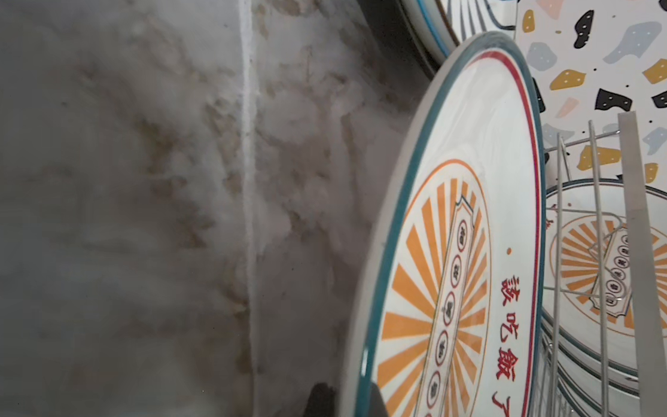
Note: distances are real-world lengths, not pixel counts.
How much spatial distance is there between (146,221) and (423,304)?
92mm

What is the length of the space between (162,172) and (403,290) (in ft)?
0.26

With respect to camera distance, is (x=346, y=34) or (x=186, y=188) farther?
(x=346, y=34)

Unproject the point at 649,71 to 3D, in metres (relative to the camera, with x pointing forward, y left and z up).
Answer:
(0.468, -0.383, 0.156)

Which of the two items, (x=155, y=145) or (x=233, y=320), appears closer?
(x=155, y=145)

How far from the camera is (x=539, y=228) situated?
0.22m

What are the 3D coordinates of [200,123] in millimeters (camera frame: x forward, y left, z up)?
(121, 40, 24)

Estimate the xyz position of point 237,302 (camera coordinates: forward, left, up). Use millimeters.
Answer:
(131, 30, -27)

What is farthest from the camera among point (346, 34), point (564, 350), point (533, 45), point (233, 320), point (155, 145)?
point (533, 45)

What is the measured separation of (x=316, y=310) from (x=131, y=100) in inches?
3.84

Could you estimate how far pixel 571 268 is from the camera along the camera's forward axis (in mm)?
353

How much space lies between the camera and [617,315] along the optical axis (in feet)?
1.07

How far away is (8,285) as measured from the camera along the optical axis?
84mm

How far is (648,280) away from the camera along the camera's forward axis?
10.68 inches

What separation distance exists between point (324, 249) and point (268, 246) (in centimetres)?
3.2

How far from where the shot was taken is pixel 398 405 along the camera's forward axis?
0.432ft

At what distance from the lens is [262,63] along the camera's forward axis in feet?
0.46

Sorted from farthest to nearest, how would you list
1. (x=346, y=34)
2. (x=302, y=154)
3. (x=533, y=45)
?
1. (x=533, y=45)
2. (x=346, y=34)
3. (x=302, y=154)

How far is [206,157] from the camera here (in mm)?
122

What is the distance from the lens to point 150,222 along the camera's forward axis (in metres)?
0.11

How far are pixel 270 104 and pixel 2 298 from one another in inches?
3.59

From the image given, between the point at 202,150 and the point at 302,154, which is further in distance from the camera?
the point at 302,154

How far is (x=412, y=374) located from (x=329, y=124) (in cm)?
9.7
